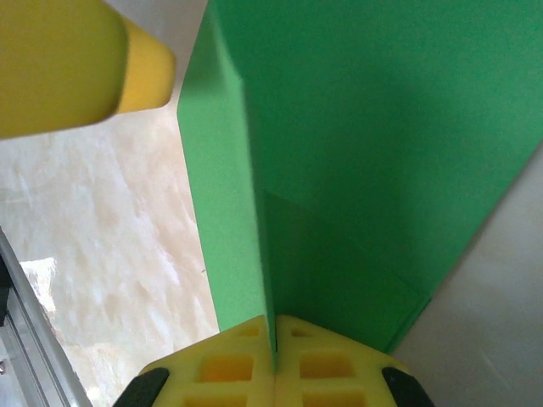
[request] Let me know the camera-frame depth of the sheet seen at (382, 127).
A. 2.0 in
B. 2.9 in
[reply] B.
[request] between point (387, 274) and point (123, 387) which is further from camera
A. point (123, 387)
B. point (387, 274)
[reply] A.
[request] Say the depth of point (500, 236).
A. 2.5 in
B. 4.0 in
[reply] A.
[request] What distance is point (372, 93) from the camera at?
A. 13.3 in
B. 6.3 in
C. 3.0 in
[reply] C.
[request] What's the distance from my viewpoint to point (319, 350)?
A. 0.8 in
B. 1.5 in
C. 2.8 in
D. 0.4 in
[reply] C.
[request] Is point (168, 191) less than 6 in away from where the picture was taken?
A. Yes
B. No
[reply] A.
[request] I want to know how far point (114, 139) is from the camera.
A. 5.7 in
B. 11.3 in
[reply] A.
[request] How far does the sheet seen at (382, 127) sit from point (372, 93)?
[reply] 0.3 in
